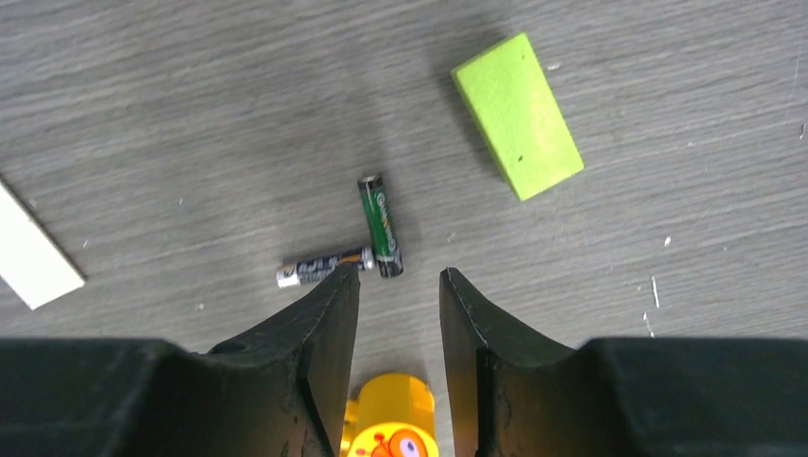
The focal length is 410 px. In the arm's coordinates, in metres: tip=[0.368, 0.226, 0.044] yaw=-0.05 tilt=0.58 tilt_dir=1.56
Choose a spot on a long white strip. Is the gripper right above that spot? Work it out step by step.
Long white strip: at (37, 271)
Where the gripper would land: (400, 254)
Offset right in the image ≈ -0.159 m
Offset up in the image ≈ -0.011 m
Image right, in the arm's axes = (cos(yaw), sin(yaw)) = (cos(-0.05), sin(-0.05)) = (0.999, -0.050)
Image up, in the arm's axes = (-sin(yaw), cos(yaw)) = (0.050, 0.999)
Move = offset right × image right + offset up × image up = -0.159 × (0.999, -0.050) + (-0.011) × (0.050, 0.999) = (-0.159, -0.003) m
Goal = tip + move = (0.368, 0.226) + (-0.159, -0.003) = (0.209, 0.223) m
Length of the move = √((-0.159)² + (-0.003)²) = 0.159 m
Lined up (within 0.02 m)? 0.159 ≥ 0.02, so no
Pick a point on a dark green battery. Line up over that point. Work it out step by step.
Dark green battery: at (372, 183)
Where the gripper would land: (400, 254)
Offset right in the image ≈ -0.012 m
Offset up in the image ≈ 0.030 m
Image right, in the arm's axes = (cos(yaw), sin(yaw)) = (cos(-0.05), sin(-0.05)) = (0.999, -0.050)
Image up, in the arm's axes = (-sin(yaw), cos(yaw)) = (0.050, 0.999)
Move = offset right × image right + offset up × image up = -0.012 × (0.999, -0.050) + 0.030 × (0.050, 0.999) = (-0.010, 0.031) m
Goal = tip + move = (0.368, 0.226) + (-0.010, 0.031) = (0.358, 0.257) m
Length of the move = √((-0.010)² + 0.031²) = 0.033 m
Lined up before the move (within 0.02 m)? 0.033 ≥ 0.02, so no
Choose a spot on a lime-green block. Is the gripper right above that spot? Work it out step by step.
Lime-green block: at (500, 81)
Where the gripper would land: (400, 254)
Offset right in the image ≈ 0.033 m
Offset up in the image ≈ 0.067 m
Image right, in the arm's axes = (cos(yaw), sin(yaw)) = (cos(-0.05), sin(-0.05)) = (0.999, -0.050)
Image up, in the arm's axes = (-sin(yaw), cos(yaw)) = (0.050, 0.999)
Move = offset right × image right + offset up × image up = 0.033 × (0.999, -0.050) + 0.067 × (0.050, 0.999) = (0.036, 0.065) m
Goal = tip + move = (0.368, 0.226) + (0.036, 0.065) = (0.404, 0.291) m
Length of the move = √(0.036² + 0.065²) = 0.074 m
Lined up (within 0.02 m)? 0.074 ≥ 0.02, so no
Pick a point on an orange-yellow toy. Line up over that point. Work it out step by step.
Orange-yellow toy: at (388, 430)
Where the gripper would land: (400, 254)
Offset right in the image ≈ -0.004 m
Offset up in the image ≈ -0.071 m
Image right, in the arm's axes = (cos(yaw), sin(yaw)) = (cos(-0.05), sin(-0.05)) = (0.999, -0.050)
Image up, in the arm's axes = (-sin(yaw), cos(yaw)) = (0.050, 0.999)
Move = offset right × image right + offset up × image up = -0.004 × (0.999, -0.050) + (-0.071) × (0.050, 0.999) = (-0.008, -0.071) m
Goal = tip + move = (0.368, 0.226) + (-0.008, -0.071) = (0.360, 0.155) m
Length of the move = √((-0.008)² + (-0.071)²) = 0.071 m
Lined up before the move (within 0.02 m)? 0.071 ≥ 0.02, so no
